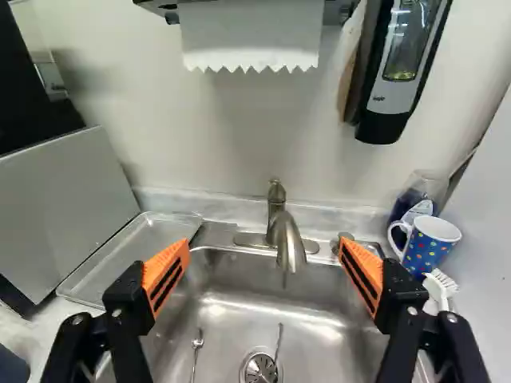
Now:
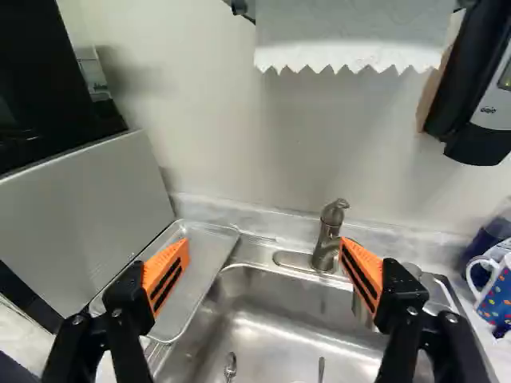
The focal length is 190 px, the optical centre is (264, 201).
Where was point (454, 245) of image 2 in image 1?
[381, 216]
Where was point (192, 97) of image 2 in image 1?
[147, 95]
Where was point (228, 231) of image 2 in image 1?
[192, 220]
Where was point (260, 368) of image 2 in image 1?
[225, 338]
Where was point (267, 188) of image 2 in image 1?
[225, 177]
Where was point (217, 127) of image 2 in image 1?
[173, 122]
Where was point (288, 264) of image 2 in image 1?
[247, 243]
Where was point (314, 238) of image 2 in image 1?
[266, 219]
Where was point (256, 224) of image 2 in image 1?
[218, 211]
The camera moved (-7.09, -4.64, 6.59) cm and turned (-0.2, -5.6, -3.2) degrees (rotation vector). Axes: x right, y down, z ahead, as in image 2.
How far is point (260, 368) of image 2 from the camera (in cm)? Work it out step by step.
In image 1: (225, 338)
Lens distortion: small
With the camera's turn undone = (225, 338) rotated by (0.2, 5.6, 3.2) degrees = (237, 333)
Parallax in y = 333 - 368 = -35 px
Pixels from centre = 333 - 201 = 132 px
Depth = (focal length * move down - pixels from centre * move ahead) / parallax = (190 * (-4.64) - 132 * 6.59) / (-35) = (-881.6 - 869.88) / (-35) = -1751.48 / (-35) = 50.0 cm
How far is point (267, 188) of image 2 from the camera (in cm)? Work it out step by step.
In image 1: (225, 177)
Lens distortion: small
With the camera's turn undone = (225, 177) rotated by (0.2, 5.6, 3.2) degrees = (245, 175)
Parallax in x = 245 - 267 = -22 px
Pixels from centre = 245 - 264 = -19 px
Depth = (focal length * move right - pixels from centre * move ahead) / parallax = (190 * (-7.09) - (-19) * 6.59) / (-22) = (-1347.1 - (-125.21)) / (-22) = -1221.89 / (-22) = 55.5 cm
